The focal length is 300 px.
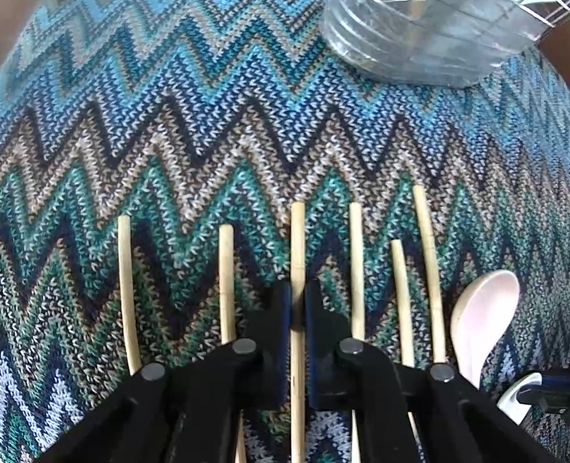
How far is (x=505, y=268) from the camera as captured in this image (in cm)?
15.1

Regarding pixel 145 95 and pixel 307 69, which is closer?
pixel 145 95

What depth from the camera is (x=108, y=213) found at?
0.377 ft

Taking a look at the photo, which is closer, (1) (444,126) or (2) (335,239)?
(2) (335,239)

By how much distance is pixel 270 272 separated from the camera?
4.93 inches

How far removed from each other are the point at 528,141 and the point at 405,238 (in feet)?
0.549

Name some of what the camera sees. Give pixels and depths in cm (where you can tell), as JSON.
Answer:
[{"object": "wire utensil holder", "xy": [422, 8]}, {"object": "zigzag knit cloth", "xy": [206, 104], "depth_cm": 13.2}]

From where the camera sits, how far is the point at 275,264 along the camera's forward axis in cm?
12.6

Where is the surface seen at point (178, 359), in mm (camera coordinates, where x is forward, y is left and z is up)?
(112, 46, -55)

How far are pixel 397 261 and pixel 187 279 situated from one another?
0.096 meters

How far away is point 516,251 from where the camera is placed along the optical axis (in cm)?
15.5

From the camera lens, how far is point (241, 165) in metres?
0.131

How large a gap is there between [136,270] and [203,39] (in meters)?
0.129

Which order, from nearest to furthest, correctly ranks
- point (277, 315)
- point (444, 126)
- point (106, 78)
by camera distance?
point (277, 315) → point (106, 78) → point (444, 126)

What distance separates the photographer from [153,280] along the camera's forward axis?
0.379 feet

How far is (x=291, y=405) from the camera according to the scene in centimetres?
11.6

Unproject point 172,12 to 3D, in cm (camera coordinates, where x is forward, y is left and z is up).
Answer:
(13.8, 7.3, 13.6)

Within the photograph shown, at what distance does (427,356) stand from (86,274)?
0.556ft
